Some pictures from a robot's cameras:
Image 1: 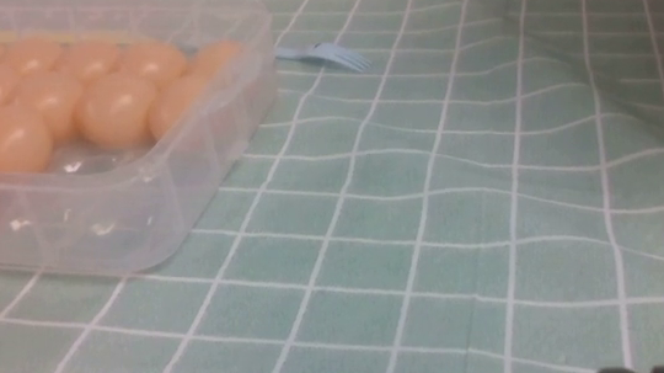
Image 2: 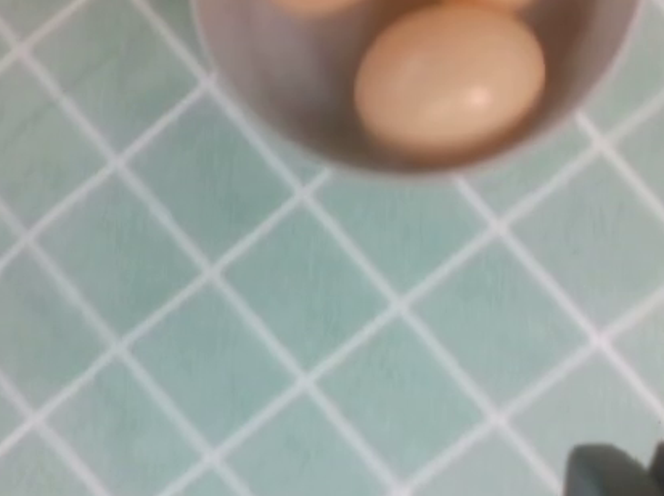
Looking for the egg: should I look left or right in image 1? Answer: left
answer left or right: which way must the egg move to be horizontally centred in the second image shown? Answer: left
